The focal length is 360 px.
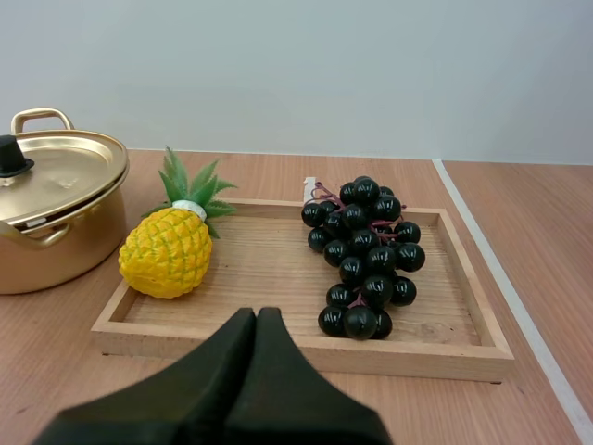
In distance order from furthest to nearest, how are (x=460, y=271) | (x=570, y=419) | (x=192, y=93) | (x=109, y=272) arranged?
(x=192, y=93) > (x=109, y=272) > (x=460, y=271) > (x=570, y=419)

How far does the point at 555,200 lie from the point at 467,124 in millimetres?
132

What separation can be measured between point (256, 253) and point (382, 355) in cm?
13.7

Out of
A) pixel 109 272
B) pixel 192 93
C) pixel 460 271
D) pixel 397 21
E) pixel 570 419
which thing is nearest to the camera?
pixel 570 419

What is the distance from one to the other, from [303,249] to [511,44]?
322 mm

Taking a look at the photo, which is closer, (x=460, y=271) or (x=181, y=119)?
(x=460, y=271)

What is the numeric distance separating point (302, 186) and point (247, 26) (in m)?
0.185

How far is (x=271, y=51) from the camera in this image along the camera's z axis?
40.3cm

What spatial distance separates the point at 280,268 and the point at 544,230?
26.6 cm

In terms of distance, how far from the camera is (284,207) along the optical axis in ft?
1.118

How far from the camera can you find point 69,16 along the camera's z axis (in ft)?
1.289

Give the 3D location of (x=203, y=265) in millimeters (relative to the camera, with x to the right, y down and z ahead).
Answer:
(-67, 28, 254)

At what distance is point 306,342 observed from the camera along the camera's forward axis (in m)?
0.221

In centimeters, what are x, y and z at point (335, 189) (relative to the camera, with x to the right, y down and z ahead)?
(4.2, -4.2, 41.0)

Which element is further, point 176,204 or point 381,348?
point 176,204

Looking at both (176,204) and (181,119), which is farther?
(181,119)

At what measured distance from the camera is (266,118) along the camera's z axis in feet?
1.482

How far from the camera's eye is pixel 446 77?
16.10 inches

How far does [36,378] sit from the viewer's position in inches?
8.82

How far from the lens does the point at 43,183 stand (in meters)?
0.273

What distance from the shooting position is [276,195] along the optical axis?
39.9cm

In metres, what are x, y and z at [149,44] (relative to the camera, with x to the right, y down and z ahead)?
(-0.170, -0.207, 0.406)

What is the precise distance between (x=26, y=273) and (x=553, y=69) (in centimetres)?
54.6
